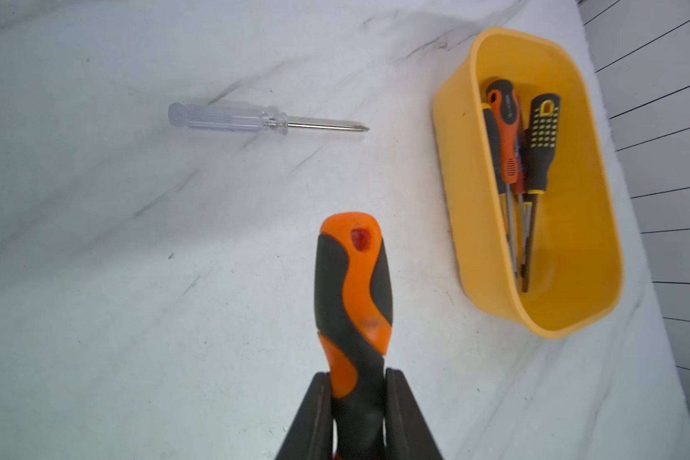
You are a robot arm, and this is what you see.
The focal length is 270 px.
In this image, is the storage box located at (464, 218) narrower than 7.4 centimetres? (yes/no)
No.
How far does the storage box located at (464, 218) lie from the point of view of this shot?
~23.8 centimetres.
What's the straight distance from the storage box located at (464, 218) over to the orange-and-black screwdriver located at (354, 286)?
~19.1 centimetres.
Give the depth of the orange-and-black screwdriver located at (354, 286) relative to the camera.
~7.6 centimetres.
